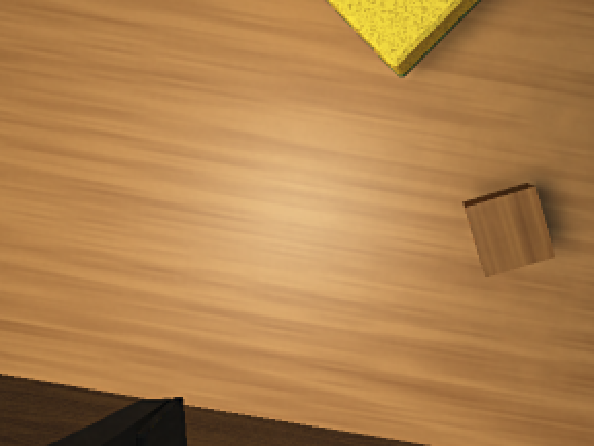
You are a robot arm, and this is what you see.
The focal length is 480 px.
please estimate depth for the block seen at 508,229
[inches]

It's about 7.7 in away.

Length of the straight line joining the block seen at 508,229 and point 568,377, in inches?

About 3.6 in, straight-line.

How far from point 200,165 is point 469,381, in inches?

roughly 6.9 in

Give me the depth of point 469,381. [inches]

9.3 in or so.

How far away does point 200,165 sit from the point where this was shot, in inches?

Maybe 10.3 in.

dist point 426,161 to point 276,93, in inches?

Somewhere around 3.2 in.

